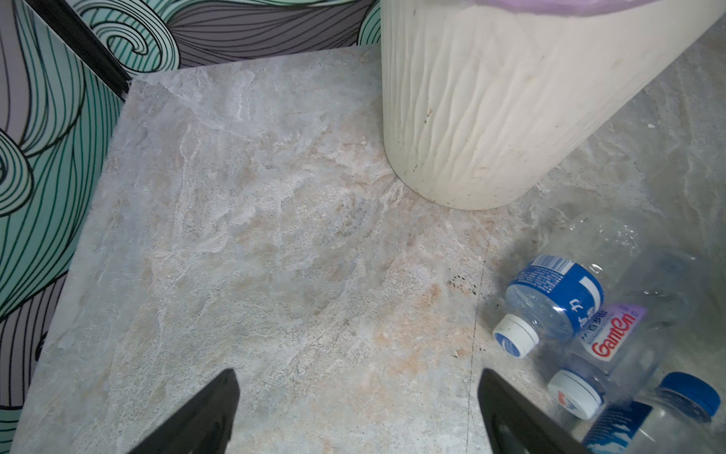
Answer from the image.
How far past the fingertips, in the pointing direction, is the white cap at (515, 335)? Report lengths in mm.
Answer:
99 mm
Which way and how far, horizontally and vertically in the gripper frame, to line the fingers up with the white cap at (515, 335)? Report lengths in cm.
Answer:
right by 14.0 cm; down by 8.6 cm
